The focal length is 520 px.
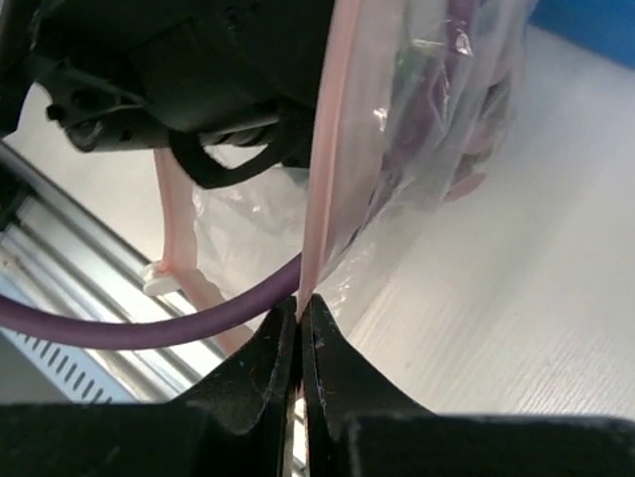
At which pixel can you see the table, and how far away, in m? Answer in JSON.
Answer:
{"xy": [579, 241], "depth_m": 0.351}

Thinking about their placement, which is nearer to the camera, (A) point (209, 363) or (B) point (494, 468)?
(B) point (494, 468)

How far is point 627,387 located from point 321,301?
0.946 feet

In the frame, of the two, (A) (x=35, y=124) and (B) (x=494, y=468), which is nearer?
(B) (x=494, y=468)

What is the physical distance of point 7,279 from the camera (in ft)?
1.541

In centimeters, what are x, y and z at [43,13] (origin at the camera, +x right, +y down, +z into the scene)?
(-6.3, -5.2, 11.7)

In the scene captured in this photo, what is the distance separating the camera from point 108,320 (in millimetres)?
437

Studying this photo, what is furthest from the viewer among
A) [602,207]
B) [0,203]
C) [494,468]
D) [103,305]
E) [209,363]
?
[0,203]

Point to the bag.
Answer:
(446, 93)

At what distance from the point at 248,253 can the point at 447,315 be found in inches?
6.12

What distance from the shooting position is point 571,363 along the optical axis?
13.46 inches

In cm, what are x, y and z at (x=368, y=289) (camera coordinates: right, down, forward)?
(3.6, 3.7, 37.7)

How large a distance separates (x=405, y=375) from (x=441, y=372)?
25mm

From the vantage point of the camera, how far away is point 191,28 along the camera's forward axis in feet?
0.375

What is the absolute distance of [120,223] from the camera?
44.8 cm

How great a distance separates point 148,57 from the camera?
0.129 metres

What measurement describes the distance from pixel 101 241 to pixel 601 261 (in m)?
0.390

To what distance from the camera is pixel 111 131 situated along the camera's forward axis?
0.521ft

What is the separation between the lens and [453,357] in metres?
0.362
